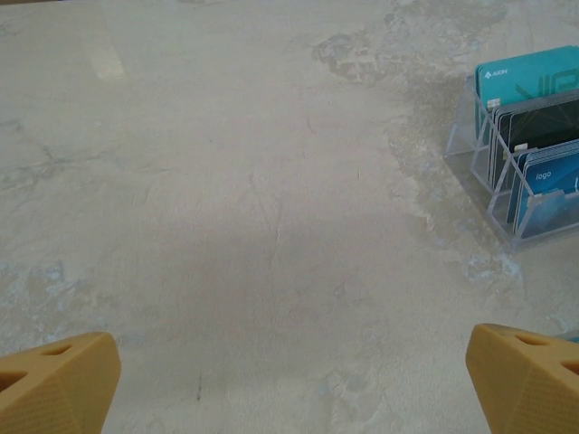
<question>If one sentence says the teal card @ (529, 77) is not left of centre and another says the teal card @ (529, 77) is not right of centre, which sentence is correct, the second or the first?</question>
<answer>the first</answer>
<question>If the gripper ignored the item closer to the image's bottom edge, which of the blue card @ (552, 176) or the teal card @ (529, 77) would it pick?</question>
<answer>the teal card</answer>
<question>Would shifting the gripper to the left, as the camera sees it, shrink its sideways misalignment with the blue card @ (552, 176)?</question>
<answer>no</answer>
